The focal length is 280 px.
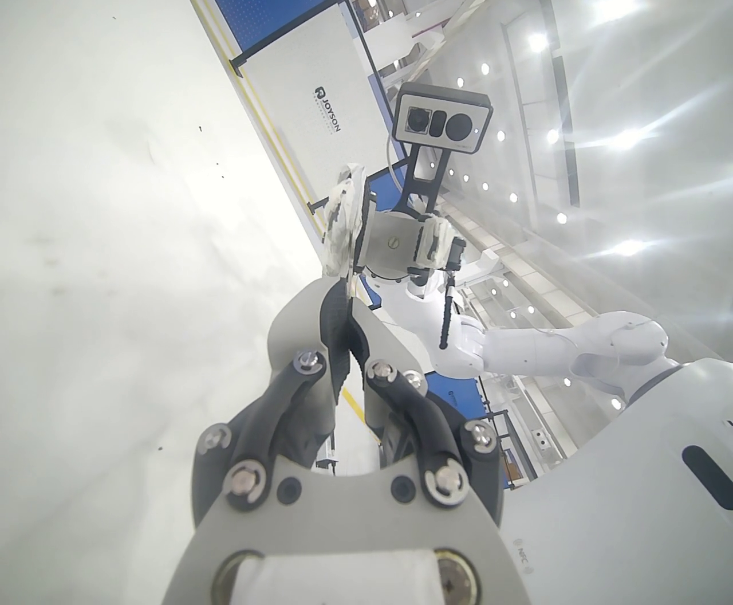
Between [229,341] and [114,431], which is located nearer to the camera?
[114,431]

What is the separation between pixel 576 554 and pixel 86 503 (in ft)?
1.517

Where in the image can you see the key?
(346,285)

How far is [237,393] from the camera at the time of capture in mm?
253

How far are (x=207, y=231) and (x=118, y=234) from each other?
0.106m

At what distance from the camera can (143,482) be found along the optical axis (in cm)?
15.2

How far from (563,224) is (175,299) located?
640.9 centimetres

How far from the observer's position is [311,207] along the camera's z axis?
2.964 metres

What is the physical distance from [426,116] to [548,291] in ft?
22.057

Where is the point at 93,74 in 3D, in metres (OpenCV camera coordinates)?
(-0.221, -0.191, 0.203)

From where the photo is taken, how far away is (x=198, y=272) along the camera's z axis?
0.258 metres

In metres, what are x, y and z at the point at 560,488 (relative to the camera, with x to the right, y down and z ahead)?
(0.278, 0.255, 0.351)

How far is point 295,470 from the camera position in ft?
0.203

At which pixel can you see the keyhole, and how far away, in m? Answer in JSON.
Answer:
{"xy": [393, 243], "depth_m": 0.221}

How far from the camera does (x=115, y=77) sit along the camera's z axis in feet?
0.747

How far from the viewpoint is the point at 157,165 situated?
0.250m

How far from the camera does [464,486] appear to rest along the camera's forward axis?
2.23 inches

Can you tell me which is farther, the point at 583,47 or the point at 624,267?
the point at 624,267
